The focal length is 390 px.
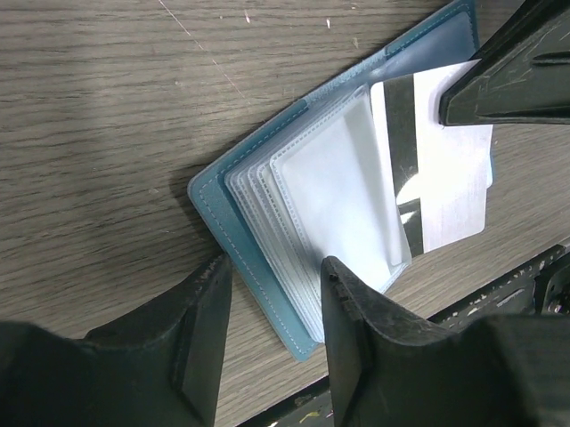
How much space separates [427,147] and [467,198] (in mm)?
38

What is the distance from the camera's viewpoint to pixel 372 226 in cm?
16.5

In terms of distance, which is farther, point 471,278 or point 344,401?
point 471,278

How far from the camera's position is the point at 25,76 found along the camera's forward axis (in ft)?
0.328

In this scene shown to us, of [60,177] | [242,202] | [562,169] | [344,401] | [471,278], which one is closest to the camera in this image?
[344,401]

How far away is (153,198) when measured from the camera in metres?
0.128

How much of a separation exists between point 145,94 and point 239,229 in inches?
2.20

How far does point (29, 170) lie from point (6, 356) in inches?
3.62

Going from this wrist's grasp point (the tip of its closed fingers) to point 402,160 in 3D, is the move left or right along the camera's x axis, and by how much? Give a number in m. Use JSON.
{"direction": "right", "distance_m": 0.053}

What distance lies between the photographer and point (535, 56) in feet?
0.465

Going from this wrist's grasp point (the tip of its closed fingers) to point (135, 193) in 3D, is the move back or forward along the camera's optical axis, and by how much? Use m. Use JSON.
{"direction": "back", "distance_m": 0.025}

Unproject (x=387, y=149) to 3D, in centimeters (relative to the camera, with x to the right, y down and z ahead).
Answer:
(4.2, -2.6, 15.7)

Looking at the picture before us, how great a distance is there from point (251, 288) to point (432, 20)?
139 millimetres

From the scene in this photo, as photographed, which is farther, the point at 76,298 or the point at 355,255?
the point at 355,255

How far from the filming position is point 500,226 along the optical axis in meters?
0.266

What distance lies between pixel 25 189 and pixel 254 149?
0.236ft

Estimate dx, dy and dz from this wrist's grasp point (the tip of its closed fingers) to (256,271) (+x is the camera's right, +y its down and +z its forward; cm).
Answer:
(-0.7, 0.4, 0.4)

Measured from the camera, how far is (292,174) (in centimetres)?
13.6

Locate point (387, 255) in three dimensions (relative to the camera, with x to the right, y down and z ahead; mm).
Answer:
(47, 19, 175)

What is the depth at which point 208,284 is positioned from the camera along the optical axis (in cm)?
10.6

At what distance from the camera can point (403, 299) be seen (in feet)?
0.744

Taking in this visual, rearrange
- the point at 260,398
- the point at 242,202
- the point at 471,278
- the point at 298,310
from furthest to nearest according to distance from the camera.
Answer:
the point at 471,278 → the point at 260,398 → the point at 298,310 → the point at 242,202

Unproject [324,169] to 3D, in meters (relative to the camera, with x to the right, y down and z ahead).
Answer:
(0.015, -0.016, 0.144)

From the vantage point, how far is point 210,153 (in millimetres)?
135

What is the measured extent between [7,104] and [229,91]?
0.064 m

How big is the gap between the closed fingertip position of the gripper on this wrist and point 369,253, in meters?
0.046

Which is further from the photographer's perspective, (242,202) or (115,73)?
(242,202)
